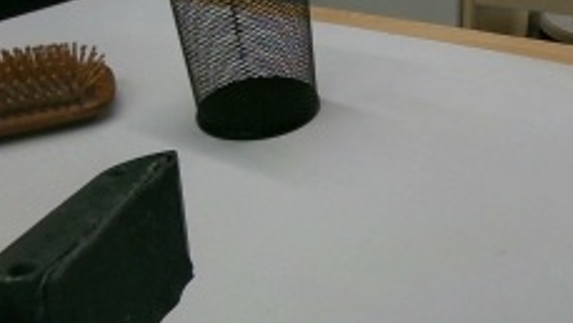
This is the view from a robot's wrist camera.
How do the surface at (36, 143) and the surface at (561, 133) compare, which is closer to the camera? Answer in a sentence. The nearer one is the surface at (561, 133).
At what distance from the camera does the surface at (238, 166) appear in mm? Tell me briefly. 320 mm or so.
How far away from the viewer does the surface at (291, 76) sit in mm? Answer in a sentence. I'd say 331 mm.
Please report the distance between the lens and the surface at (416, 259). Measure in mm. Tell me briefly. Looks like 235 mm.
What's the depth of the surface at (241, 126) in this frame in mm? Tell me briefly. 342 mm, roughly.
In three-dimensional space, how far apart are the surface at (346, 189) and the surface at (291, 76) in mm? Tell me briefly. Around 84 mm.
